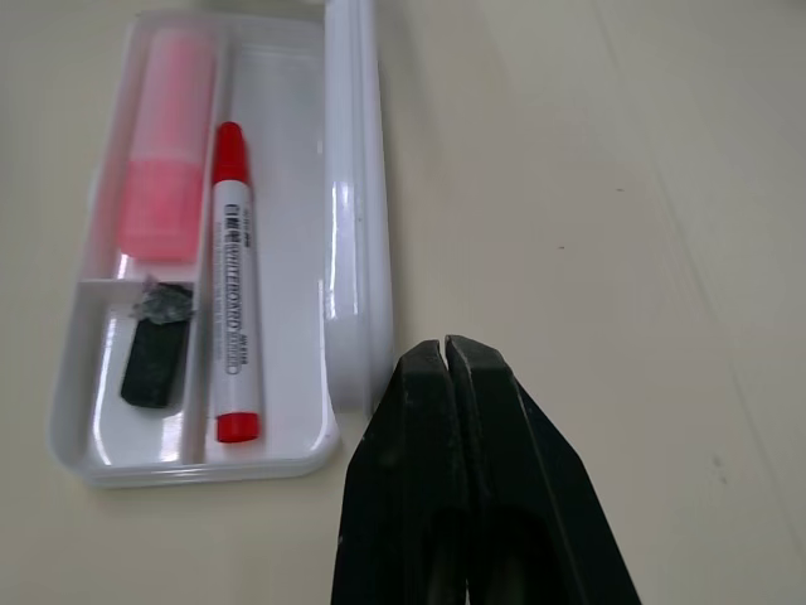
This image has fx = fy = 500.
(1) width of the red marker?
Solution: 1.4 cm.
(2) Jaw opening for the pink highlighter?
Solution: 3.0 cm.
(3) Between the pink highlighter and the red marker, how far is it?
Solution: 4.3 cm.
